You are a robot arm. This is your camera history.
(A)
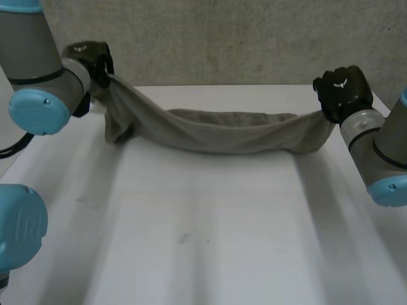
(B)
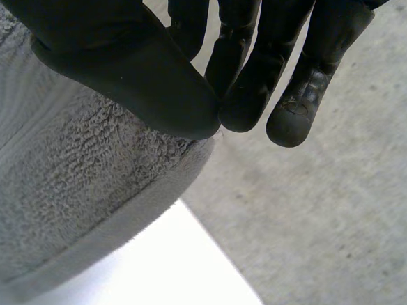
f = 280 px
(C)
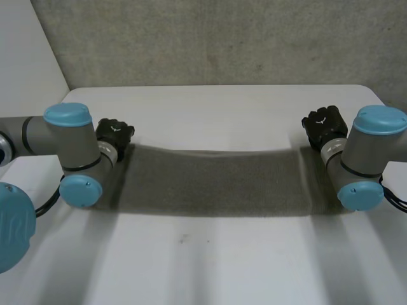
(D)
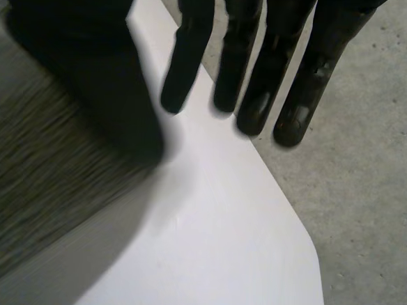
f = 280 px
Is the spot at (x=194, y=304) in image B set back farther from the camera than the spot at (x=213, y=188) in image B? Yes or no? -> no
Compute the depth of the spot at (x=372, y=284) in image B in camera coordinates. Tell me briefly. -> Approximately 56.3 cm.
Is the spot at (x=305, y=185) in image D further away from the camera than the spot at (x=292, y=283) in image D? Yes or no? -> yes
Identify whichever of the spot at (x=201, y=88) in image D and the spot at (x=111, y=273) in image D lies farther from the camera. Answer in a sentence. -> It's the spot at (x=201, y=88) in image D.
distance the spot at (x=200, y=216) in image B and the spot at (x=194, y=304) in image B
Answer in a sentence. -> I'd say 24.1 cm.
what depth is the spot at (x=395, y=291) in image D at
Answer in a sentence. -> The depth is 54.8 cm.
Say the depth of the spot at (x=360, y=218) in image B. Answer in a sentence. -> I'd estimate 55.3 cm.
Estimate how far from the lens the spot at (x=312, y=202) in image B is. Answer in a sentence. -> I'd estimate 56.8 cm.
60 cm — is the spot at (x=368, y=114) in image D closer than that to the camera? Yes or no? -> yes
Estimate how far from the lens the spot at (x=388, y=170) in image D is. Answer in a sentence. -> The depth is 49.6 cm.
